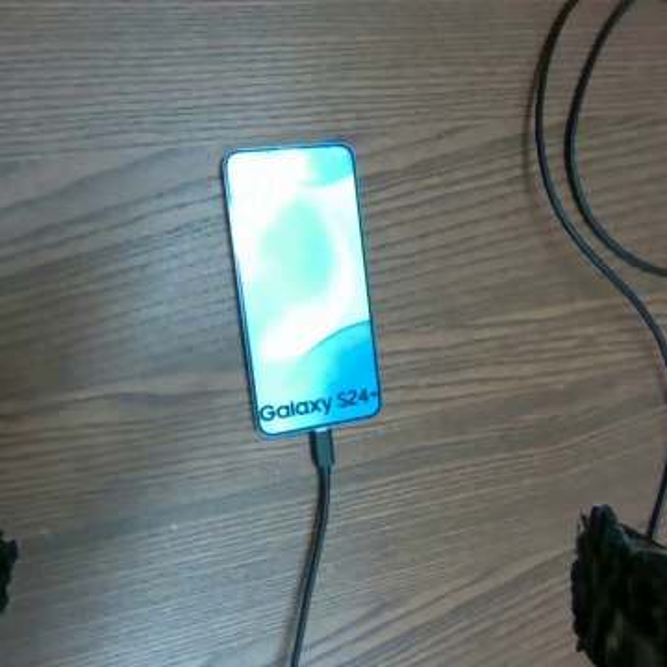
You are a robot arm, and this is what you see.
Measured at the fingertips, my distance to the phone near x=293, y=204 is 25.9 centimeters.
